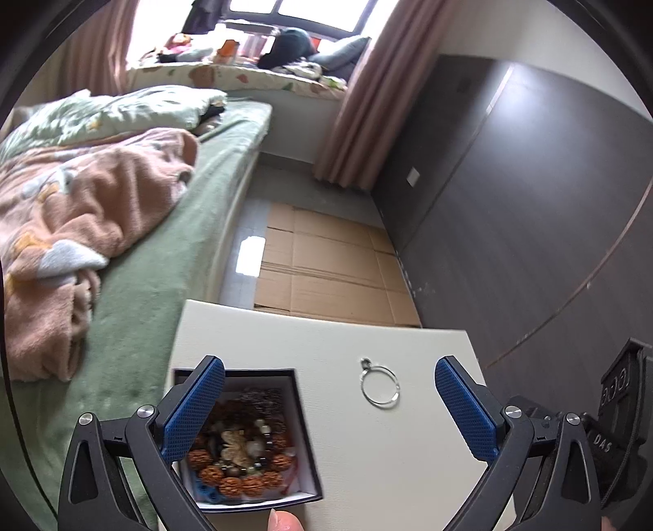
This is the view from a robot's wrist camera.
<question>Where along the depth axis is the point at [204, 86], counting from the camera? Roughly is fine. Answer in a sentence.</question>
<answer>The camera sees the point at [204, 86] at a depth of 101 centimeters.</answer>
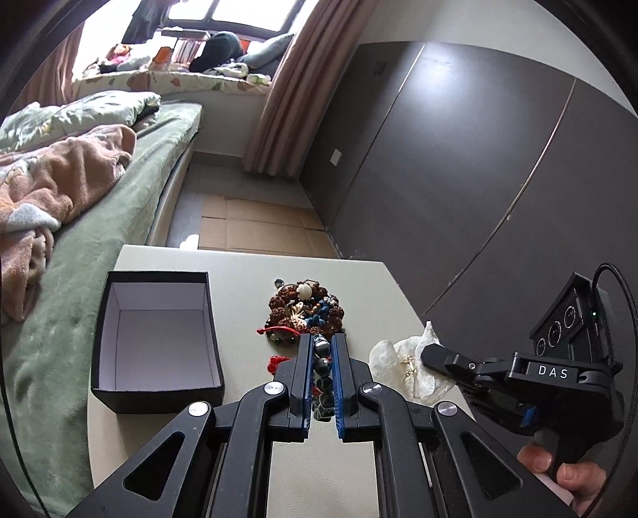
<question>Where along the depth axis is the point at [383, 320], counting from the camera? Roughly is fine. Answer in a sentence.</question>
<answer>The camera sees the point at [383, 320] at a depth of 34 centimeters.</answer>
